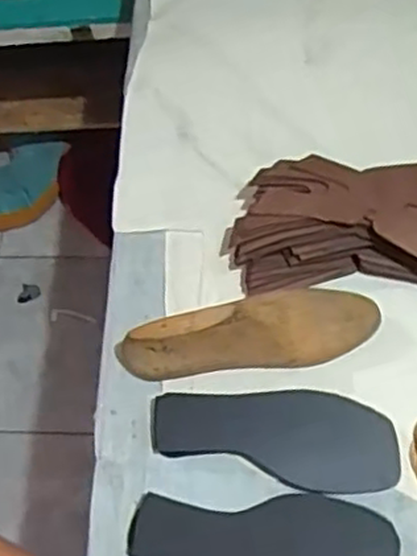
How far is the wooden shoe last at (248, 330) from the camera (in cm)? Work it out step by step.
Edge pixels: (115, 348), (381, 322)
Physical size: about 24.8 cm
Size in pixels = sqrt((381 - 115)^2 + (348 - 322)^2) = 267 px
Focal length: about 750 px
Distance from the camera = focal length * physical size / size in pixels = 750 * 24.8 / 267 = 69.7 cm
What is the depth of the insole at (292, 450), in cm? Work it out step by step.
Edge pixels: (152, 421), (399, 453)
Physical size: about 22.1 cm
Size in pixels = sqrt((399 - 152)^2 + (453 - 421)^2) = 249 px
Distance from the camera = focal length * physical size / size in pixels = 750 * 22.1 / 249 = 66.6 cm
